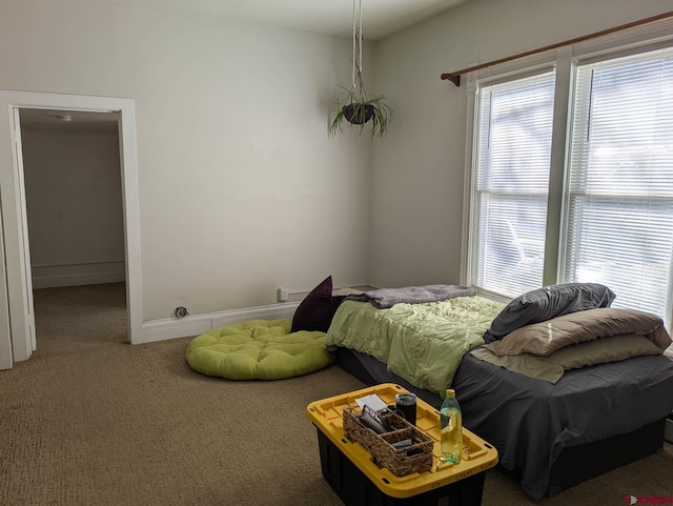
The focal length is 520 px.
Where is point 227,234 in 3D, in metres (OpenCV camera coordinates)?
(-0.96, -0.17, 4.59)

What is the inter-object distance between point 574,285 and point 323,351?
5.67 feet

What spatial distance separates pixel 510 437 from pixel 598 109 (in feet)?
6.59

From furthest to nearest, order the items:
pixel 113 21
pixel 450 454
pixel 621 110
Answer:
pixel 113 21, pixel 621 110, pixel 450 454

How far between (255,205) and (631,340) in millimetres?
3148

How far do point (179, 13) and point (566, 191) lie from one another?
3241mm

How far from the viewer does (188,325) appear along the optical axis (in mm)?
4484

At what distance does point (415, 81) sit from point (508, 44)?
1.01m

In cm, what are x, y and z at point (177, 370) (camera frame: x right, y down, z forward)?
(-114, 84, 370)

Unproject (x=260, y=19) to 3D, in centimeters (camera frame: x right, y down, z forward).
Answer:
(-64, -196, 437)

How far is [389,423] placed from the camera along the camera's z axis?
2.10 m

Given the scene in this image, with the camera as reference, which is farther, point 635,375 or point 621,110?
point 621,110

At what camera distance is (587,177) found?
3.20m

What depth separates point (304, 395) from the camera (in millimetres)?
3305

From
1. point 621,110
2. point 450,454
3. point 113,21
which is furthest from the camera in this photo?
point 113,21

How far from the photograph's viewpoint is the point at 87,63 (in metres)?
3.89

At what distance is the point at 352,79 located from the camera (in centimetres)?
498

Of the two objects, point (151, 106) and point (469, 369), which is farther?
point (151, 106)

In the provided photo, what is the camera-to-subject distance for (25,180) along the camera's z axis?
20.2 ft

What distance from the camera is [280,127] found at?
15.4 ft

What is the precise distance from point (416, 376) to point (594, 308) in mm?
1064

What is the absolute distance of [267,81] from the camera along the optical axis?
4.59m
